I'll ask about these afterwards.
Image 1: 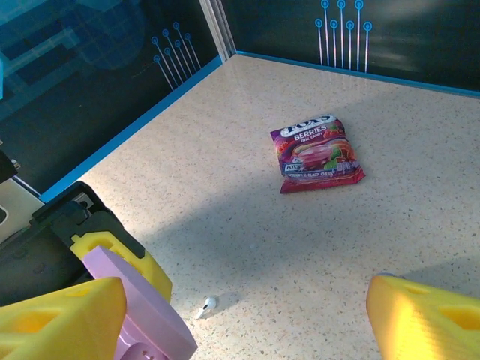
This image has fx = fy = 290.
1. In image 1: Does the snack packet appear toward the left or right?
right
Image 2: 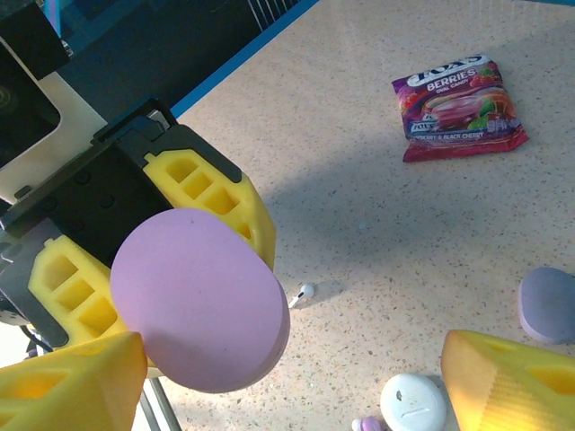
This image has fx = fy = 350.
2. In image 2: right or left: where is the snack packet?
right
